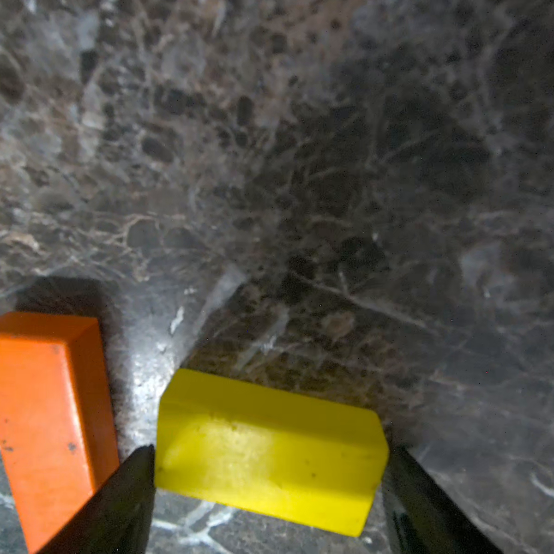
Seen from the wrist camera, the orange block at pixel <38, 354> is offset from the fingertips by two inches left.
